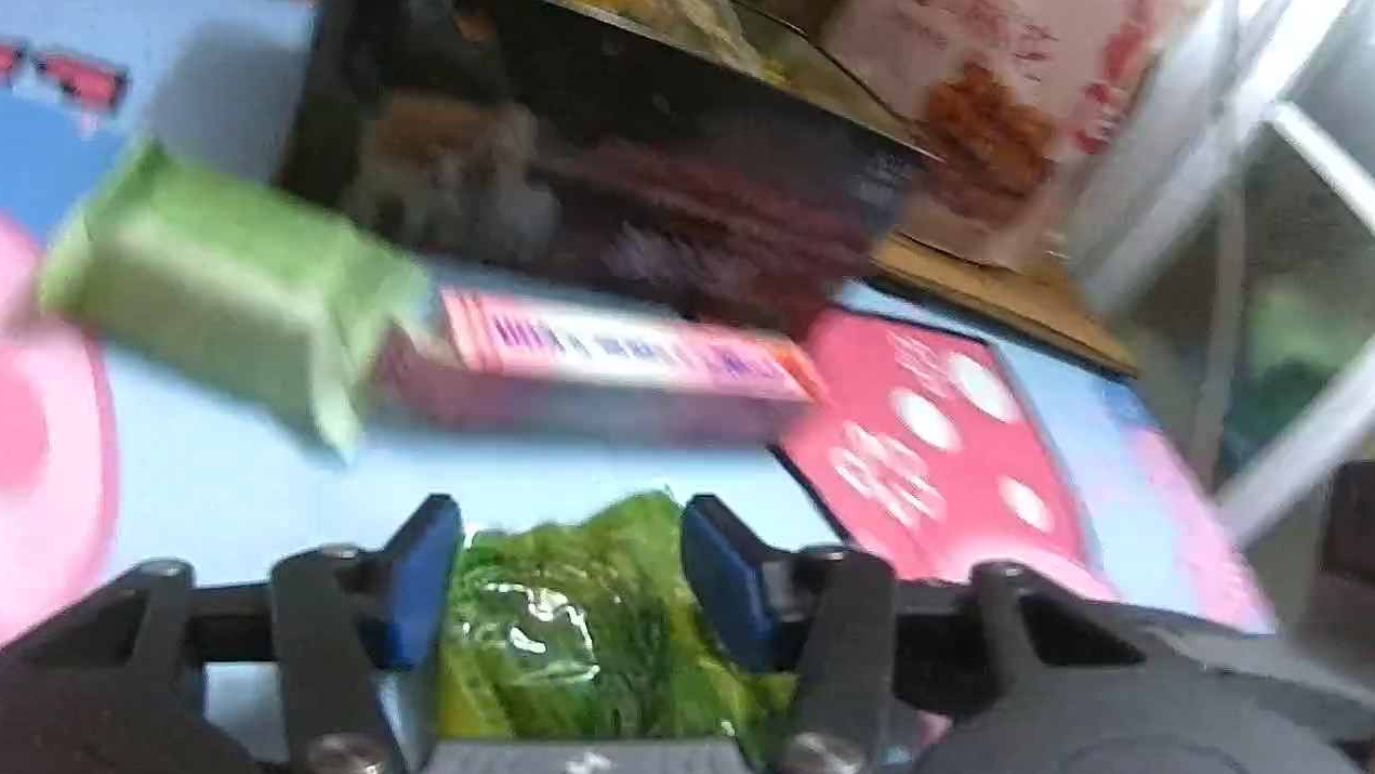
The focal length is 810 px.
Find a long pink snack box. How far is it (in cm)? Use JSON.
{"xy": [508, 362], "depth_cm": 17.9}
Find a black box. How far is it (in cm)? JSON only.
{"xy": [485, 118], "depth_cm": 20.2}
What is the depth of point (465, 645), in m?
0.125
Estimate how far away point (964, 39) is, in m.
0.362
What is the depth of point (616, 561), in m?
0.149
